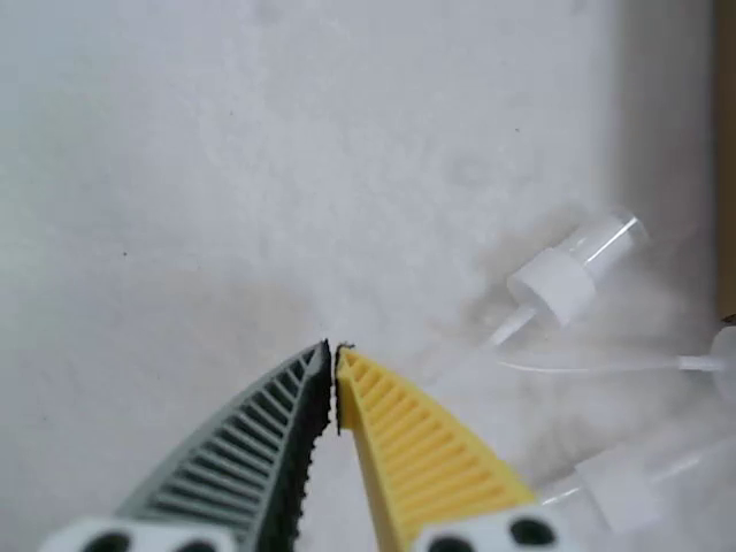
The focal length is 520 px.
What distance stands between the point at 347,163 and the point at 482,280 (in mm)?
65

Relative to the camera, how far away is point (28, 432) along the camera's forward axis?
0.184 metres

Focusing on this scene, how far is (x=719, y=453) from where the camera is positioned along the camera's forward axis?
6.43 inches

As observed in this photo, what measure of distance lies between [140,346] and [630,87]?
0.651ft

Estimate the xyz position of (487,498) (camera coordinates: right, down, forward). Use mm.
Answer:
(19, 36, 85)

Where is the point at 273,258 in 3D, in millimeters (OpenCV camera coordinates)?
(-35, -7, 187)

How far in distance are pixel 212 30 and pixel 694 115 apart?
0.601 feet

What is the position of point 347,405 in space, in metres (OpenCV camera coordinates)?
(-0.005, 0.030, 0.120)

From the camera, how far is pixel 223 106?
200 mm

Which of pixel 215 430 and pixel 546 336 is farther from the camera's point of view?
pixel 546 336

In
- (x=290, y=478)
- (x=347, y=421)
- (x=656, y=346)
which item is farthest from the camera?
(x=656, y=346)

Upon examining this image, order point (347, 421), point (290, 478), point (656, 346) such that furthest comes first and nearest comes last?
1. point (656, 346)
2. point (347, 421)
3. point (290, 478)

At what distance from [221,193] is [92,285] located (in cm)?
5.8

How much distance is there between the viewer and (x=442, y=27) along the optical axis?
0.198 metres

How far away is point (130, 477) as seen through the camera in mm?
178

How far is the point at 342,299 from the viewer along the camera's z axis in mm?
182

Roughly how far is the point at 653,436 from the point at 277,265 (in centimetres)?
13.7

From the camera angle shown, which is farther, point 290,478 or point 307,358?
point 307,358

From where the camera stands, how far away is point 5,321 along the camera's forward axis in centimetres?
19.2

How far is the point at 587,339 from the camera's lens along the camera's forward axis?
173 mm

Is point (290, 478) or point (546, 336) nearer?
point (290, 478)

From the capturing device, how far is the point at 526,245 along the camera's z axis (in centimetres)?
18.0

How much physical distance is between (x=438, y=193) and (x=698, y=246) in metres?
0.089
